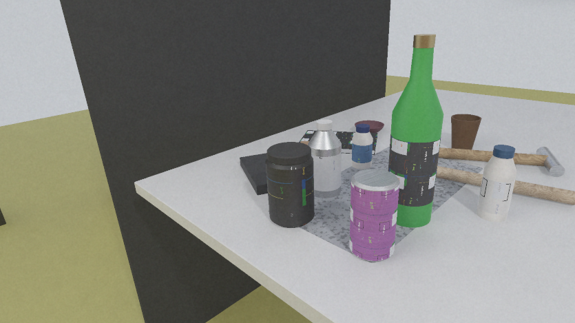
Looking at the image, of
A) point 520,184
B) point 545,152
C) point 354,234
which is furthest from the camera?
point 545,152

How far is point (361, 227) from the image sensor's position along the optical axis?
510 mm

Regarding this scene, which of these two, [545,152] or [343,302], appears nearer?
[343,302]

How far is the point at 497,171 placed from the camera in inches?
22.82

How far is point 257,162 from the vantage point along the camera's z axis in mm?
836

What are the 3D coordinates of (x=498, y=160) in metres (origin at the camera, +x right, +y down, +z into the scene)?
(0.337, -0.001, 0.580)

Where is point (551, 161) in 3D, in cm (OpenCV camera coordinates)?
(55.3, 0.0, 76.3)

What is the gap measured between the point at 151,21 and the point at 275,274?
725mm

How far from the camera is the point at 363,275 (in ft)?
1.651

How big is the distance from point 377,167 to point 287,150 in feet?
1.052

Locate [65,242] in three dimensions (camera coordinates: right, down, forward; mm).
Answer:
(-1112, 404, 1818)

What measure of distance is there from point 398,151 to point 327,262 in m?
0.203

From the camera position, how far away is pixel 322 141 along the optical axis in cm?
67.6

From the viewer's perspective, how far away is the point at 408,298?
46.0 cm

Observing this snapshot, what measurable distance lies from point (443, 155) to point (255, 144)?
48.5cm

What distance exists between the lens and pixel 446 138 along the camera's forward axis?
99.0 cm

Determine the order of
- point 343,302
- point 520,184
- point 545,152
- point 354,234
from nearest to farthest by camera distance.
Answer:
point 343,302, point 354,234, point 520,184, point 545,152

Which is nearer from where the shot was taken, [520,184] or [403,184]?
[403,184]

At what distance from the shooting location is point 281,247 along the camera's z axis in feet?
1.872

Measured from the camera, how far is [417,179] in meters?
0.570

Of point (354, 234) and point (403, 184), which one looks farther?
point (403, 184)

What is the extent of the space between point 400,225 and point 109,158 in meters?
0.724

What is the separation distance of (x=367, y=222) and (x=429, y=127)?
0.564ft
